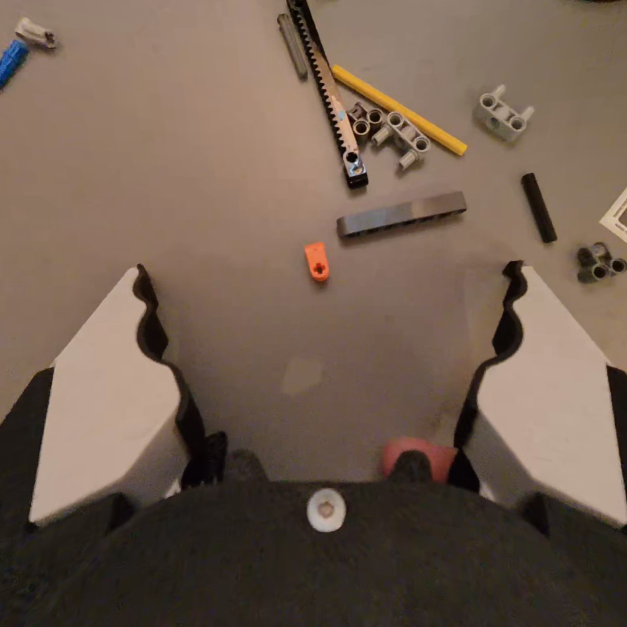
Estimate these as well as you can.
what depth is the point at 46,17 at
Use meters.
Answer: 0.155 m
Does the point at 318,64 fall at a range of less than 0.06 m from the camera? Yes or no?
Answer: No
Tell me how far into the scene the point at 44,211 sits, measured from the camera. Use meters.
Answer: 0.149 m
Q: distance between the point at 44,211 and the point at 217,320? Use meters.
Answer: 0.092 m
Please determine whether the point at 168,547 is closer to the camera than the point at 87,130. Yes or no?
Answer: Yes
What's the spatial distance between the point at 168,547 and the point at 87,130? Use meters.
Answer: 0.176 m
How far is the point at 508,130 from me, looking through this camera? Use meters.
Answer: 0.132 m
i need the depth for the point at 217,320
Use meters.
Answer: 0.142 m
